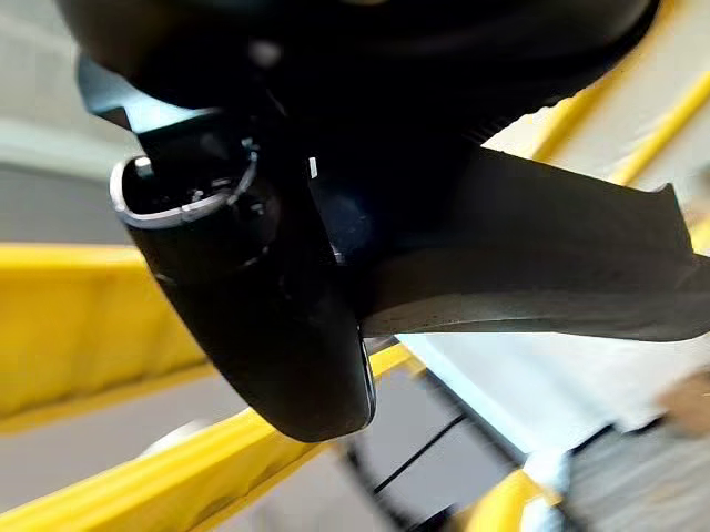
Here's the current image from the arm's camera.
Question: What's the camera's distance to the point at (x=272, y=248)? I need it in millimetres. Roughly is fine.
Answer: roughly 62 mm

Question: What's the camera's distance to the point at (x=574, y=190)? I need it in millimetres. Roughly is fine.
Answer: roughly 94 mm

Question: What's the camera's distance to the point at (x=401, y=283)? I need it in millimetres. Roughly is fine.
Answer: roughly 83 mm

